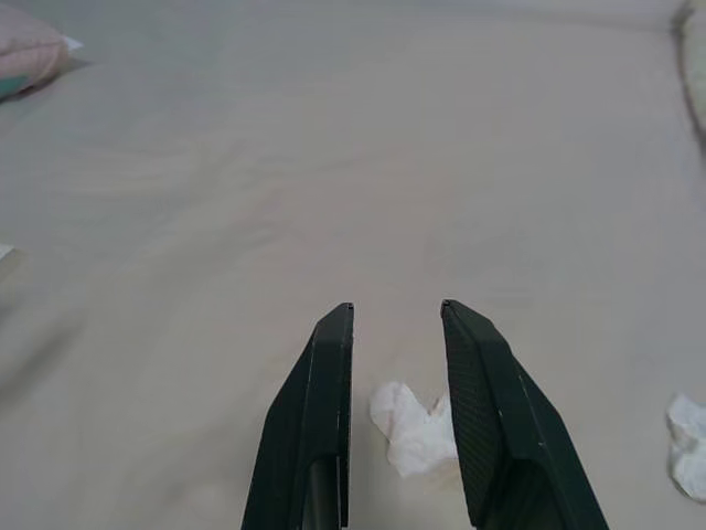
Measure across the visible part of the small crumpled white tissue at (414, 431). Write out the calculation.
True size ~ 5.4 cm
Endpoints: (404, 383), (424, 472)
Apparent size = sqrt((424 - 404)**2 + (472 - 383)**2) = 91 px
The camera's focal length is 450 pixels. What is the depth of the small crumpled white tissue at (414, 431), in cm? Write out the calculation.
Depth = focal length * true size / apparent size = 450 * 5.4 / 91 = 26.7 cm
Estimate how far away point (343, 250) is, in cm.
38.9
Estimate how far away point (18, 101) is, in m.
0.565
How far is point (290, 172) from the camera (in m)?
0.461
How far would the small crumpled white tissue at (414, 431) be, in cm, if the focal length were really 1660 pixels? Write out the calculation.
Depth = focal length * true size / apparent size = 1660 * 5.4 / 91 = 98.5 cm
